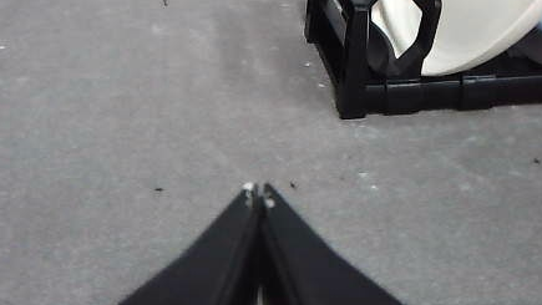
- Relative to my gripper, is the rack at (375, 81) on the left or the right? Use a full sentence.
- In this image, the rack at (375, 81) sits on the gripper's right.
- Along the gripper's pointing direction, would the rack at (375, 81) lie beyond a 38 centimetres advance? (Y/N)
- N
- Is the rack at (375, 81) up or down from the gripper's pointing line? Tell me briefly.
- Shift down.
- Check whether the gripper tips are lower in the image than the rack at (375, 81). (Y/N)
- Y.
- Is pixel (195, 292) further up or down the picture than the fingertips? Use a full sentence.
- Pixel (195, 292) is further down in the picture.
